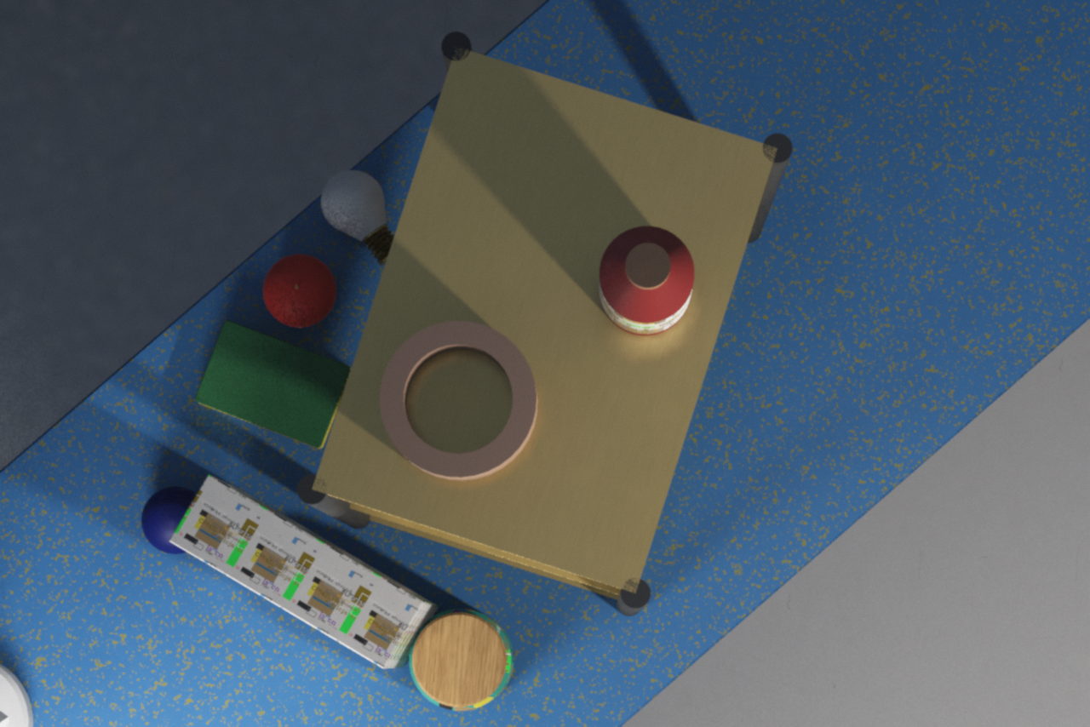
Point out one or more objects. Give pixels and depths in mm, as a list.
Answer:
- bulb [358, 210]: 3199 mm

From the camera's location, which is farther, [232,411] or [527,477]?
[232,411]

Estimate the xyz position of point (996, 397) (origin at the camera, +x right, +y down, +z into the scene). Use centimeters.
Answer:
(38.1, 2.8, 323.1)

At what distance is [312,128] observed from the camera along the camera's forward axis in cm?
404.8

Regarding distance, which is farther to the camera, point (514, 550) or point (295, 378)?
point (295, 378)

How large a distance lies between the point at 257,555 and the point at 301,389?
29.8 centimetres

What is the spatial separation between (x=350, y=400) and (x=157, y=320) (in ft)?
4.450

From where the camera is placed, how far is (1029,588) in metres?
4.001

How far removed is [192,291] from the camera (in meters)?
4.037

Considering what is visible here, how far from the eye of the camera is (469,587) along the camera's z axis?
322.4 cm

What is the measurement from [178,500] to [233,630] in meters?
0.126

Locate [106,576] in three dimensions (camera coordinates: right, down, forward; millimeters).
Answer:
(-370, 180, 3229)

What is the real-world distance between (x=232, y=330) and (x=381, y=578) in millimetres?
363

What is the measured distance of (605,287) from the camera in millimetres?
2585

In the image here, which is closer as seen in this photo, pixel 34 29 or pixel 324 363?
pixel 324 363

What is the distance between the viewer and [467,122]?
2.722m

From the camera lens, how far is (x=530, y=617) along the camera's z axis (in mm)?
3221

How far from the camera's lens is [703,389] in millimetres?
3234
